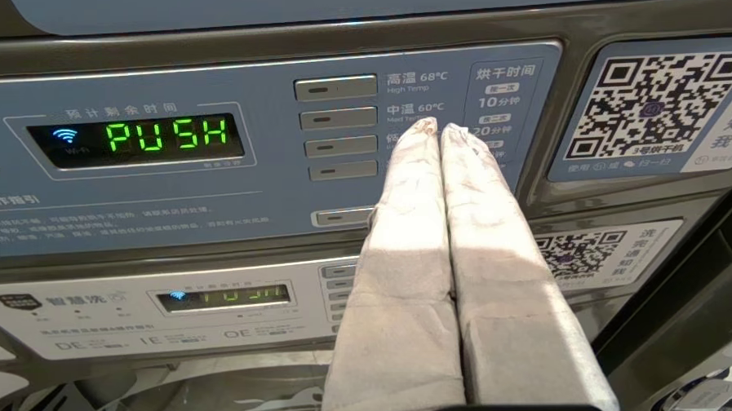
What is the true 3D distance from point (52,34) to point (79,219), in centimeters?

10.0 cm

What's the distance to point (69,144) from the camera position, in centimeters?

19.4 cm

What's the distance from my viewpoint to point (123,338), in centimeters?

34.4 cm

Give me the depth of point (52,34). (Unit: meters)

0.156 m

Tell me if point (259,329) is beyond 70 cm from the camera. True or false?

false

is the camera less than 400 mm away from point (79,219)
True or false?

true

